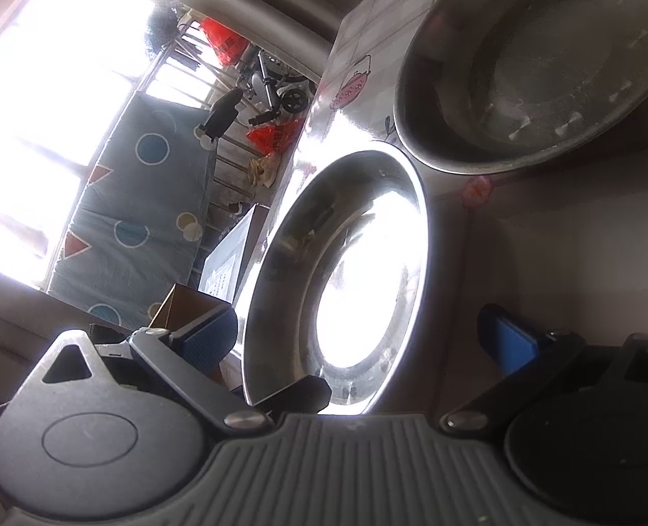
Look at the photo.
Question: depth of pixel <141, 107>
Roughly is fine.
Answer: 83 inches

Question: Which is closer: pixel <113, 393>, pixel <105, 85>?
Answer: pixel <113, 393>

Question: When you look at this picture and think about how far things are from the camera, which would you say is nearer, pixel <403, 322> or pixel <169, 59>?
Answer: pixel <403, 322>

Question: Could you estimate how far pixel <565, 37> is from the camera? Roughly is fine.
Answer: 6 inches

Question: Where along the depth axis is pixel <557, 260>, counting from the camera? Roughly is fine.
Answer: 5 inches

